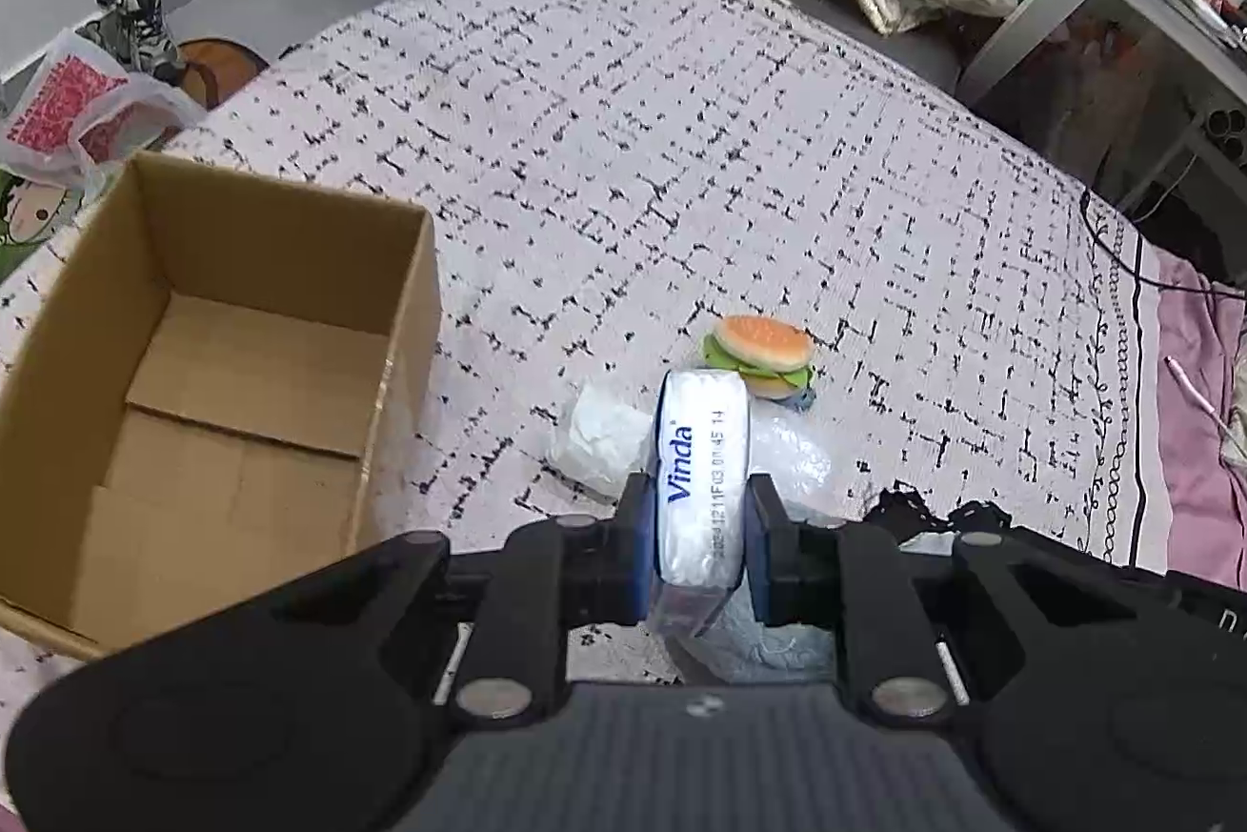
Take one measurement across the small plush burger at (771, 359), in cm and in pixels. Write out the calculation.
Actual span ≈ 5.1 cm
Opposite edges: (710, 334), (810, 376)
Span in the image = √((810 − 710)² + (376 − 334)²) = 108 px
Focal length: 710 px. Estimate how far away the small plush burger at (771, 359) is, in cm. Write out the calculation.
Depth = focal length × actual span / span in the image = 710 × 5.1 / 108 = 33.5 cm
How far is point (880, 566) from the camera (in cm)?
8.9
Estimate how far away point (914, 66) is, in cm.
76.1
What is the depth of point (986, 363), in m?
0.444
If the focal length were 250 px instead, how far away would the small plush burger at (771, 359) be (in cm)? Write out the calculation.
Depth = focal length × actual span / span in the image = 250 × 5.1 / 108 = 11.8 cm
